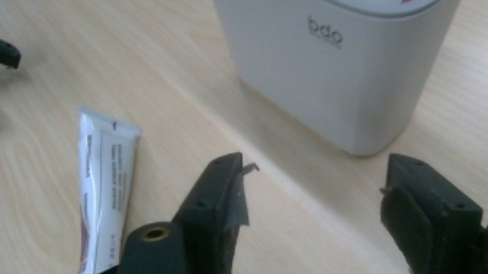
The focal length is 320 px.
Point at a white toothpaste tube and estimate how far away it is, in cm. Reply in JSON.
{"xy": [109, 137], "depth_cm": 21.5}
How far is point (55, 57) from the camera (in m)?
0.309
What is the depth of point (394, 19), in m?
0.125
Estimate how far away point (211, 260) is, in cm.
7.1
